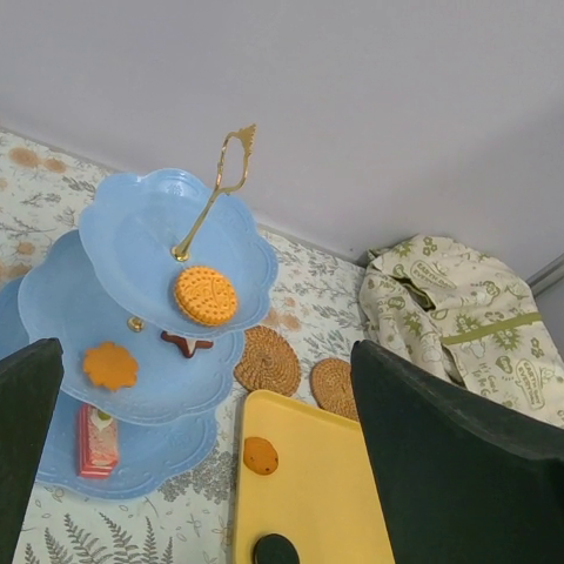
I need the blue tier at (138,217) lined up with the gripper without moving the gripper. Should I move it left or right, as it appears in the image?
right
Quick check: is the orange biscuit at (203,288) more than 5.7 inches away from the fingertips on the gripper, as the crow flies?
Yes
